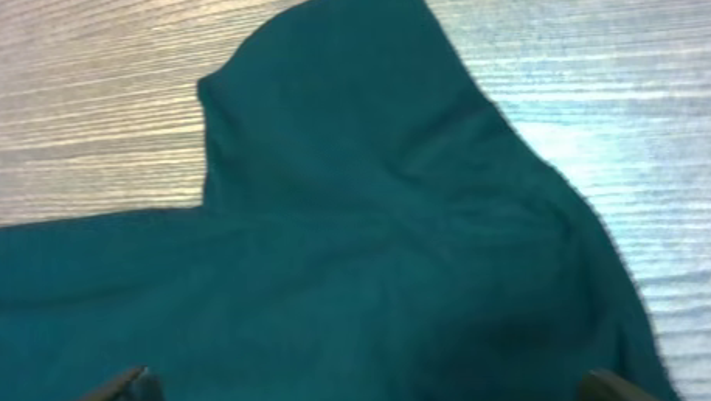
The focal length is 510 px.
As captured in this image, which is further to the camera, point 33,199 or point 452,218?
point 33,199

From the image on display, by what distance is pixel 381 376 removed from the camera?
275 mm

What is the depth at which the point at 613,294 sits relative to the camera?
25.0 centimetres

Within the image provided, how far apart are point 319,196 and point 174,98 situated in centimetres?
12.7

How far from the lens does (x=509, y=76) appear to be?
0.284 m

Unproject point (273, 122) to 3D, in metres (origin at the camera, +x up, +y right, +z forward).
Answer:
(0.049, -0.051, 0.317)

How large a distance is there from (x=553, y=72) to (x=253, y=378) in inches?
9.63

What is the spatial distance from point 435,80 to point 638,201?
0.418ft

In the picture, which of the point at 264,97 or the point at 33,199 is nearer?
the point at 264,97

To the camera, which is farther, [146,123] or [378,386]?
[146,123]

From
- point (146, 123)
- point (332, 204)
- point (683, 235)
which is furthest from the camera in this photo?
point (146, 123)

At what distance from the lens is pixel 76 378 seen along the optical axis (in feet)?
1.077

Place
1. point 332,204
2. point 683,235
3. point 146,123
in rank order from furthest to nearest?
point 146,123 → point 332,204 → point 683,235

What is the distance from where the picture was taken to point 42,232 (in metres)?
0.355

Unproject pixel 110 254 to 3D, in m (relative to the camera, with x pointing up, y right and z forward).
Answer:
(-0.036, -0.163, 0.337)

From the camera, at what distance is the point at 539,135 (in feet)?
0.897

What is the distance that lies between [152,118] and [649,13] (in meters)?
0.310

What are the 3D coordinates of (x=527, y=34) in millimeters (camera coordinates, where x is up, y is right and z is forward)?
(94, 97, 285)

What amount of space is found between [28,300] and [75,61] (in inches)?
6.86

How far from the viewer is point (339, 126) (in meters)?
0.304

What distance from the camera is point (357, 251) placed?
0.953ft

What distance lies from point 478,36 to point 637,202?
127mm

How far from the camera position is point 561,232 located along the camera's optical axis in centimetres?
26.1
